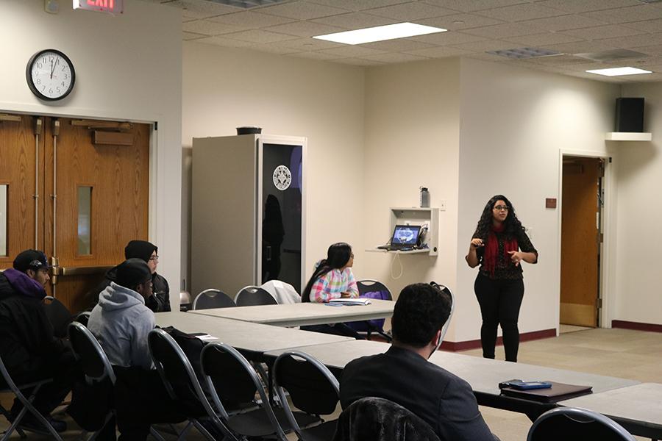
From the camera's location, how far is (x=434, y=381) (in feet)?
8.97

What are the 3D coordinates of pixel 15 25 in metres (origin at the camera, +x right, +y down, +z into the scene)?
(-2.24, -1.39, 6.32)

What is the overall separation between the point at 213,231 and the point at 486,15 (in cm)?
323

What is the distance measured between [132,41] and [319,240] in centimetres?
355

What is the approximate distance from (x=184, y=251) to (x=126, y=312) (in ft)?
12.9

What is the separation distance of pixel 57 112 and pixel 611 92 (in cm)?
736

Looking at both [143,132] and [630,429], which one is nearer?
[630,429]

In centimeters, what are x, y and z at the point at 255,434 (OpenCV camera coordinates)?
(-34, 96, 400)

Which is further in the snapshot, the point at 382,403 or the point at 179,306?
the point at 179,306

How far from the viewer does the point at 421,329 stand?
285 cm

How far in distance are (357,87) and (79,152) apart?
414 centimetres

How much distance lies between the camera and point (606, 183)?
11320 millimetres

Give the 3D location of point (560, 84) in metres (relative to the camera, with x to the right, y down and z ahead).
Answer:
(2.71, -1.61, 10.49)

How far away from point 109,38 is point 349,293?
2.71 meters

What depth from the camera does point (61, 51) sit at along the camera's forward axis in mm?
6527

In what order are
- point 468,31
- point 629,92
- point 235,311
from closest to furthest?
point 235,311
point 468,31
point 629,92

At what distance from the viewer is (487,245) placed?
704cm

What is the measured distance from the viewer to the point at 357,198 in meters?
10.2

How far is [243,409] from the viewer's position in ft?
15.0

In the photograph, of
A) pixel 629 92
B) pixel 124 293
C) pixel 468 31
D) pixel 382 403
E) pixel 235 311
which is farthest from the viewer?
pixel 629 92

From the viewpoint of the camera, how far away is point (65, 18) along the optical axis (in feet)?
21.5

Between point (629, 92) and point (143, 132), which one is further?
point (629, 92)

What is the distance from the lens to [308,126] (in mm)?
9625
